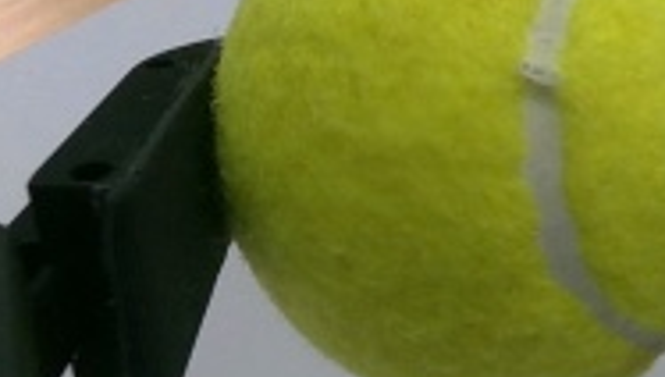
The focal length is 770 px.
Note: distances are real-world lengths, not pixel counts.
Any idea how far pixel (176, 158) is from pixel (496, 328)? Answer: 4.0cm
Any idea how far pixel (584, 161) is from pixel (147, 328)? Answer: 4.8cm
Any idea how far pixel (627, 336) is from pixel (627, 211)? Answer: 1.6cm
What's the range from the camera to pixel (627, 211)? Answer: 7.3cm
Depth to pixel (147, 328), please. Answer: 8.3cm
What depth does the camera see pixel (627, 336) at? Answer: 8.1cm
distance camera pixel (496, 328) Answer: 8.1cm
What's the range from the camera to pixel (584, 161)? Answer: 7.2cm
